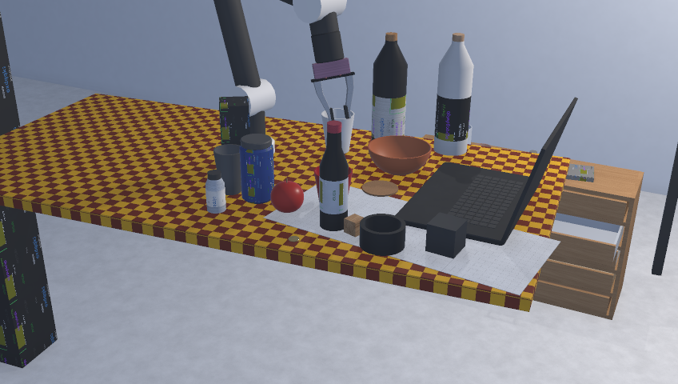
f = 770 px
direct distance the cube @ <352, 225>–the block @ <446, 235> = 0.2 m
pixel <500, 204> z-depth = 1.7 m
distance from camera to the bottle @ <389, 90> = 1.9 m
